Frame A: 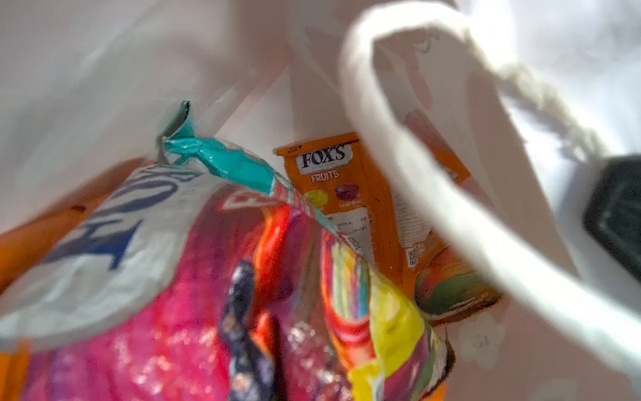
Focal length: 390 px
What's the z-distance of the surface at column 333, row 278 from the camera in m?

0.079 m.

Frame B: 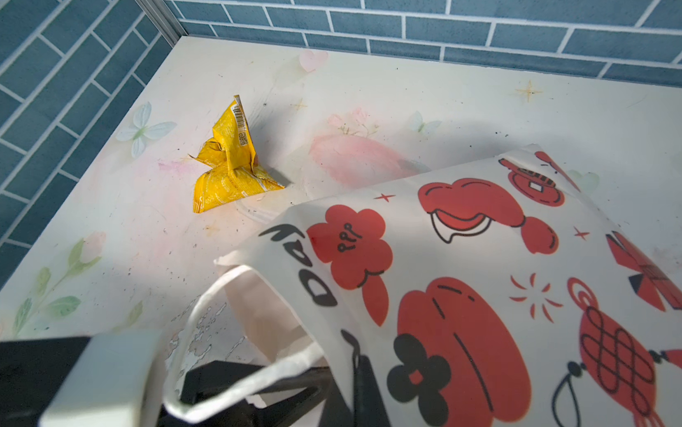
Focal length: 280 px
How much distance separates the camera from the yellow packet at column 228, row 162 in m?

0.335 m.

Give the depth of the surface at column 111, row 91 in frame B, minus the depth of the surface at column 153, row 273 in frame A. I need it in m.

0.467 m.

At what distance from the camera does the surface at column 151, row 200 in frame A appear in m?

0.087 m.

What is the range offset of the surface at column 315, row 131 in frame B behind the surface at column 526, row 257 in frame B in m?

0.262 m.

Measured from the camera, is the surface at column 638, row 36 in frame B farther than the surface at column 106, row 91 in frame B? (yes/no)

No.

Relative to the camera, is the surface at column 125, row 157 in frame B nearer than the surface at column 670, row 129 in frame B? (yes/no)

No.

